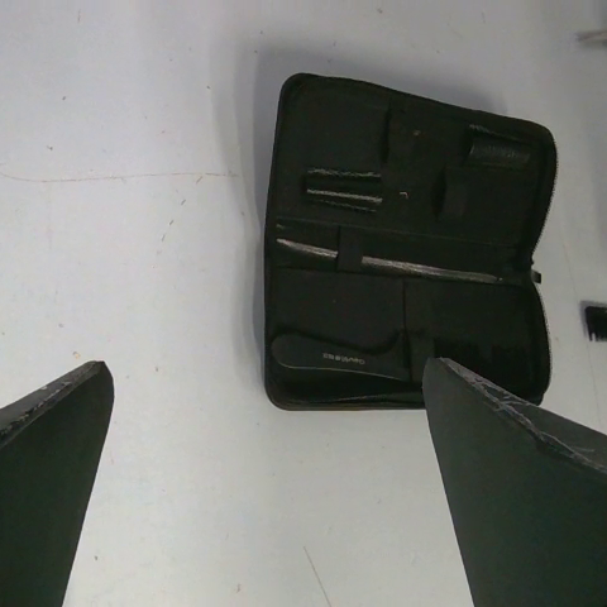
[request] How far is the black case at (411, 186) from where the fingertips are?
[reply] Roughly 266 mm.
